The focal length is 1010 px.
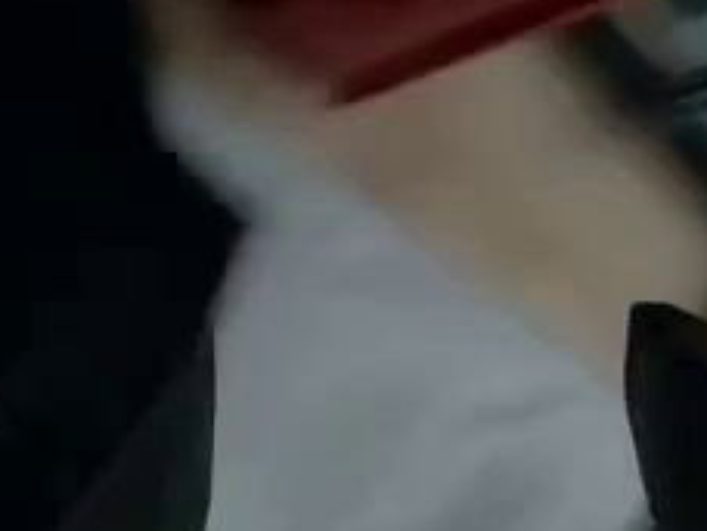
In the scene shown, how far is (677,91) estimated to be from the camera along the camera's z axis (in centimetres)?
35.5

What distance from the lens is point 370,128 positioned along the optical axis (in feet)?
1.052

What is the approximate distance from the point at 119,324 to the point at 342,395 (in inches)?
2.53

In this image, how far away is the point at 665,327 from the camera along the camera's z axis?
10.0 cm

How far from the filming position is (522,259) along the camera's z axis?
34.2 centimetres

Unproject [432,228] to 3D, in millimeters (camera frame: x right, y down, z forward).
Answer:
(25, -12, 328)

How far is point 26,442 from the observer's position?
0.073m

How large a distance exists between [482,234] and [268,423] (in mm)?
110

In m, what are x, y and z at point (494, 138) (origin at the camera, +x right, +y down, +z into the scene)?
(0.048, -0.043, 0.341)

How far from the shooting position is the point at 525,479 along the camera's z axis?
0.279m

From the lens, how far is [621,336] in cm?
35.4

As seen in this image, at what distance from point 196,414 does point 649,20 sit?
0.974ft

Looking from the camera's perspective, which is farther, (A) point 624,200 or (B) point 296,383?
(A) point 624,200

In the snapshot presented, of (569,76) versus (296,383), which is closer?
(296,383)

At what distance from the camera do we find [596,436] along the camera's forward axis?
0.288 metres

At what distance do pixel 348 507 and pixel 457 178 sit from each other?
120 millimetres

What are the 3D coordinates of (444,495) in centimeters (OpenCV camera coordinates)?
(2.4, 6.0, 27.2)

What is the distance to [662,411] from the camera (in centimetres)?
9.8

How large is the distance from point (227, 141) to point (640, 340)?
0.181 meters
